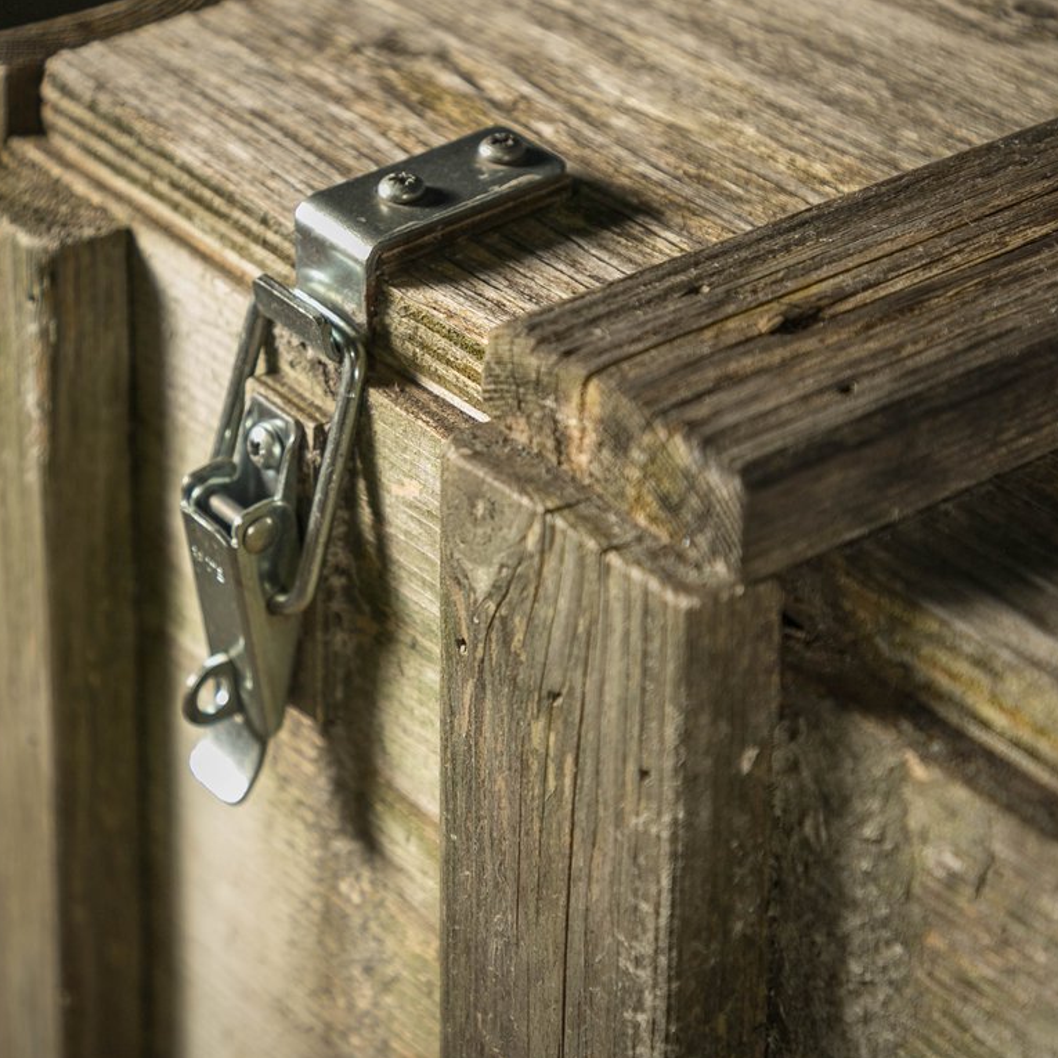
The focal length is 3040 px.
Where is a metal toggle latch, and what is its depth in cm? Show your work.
Pixel: (270, 437)
Edge pixels: (192, 769), (458, 138)
Apparent size = sqrt((458 - 192)^2 + (769 - 138)^2) = 685 px
Real size: about 10.5 cm
Distance = focal length * real size / apparent size = 3040 * 10.5 / 685 = 46.6 cm
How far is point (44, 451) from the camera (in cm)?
50.9
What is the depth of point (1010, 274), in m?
0.422
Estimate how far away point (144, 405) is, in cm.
51.3
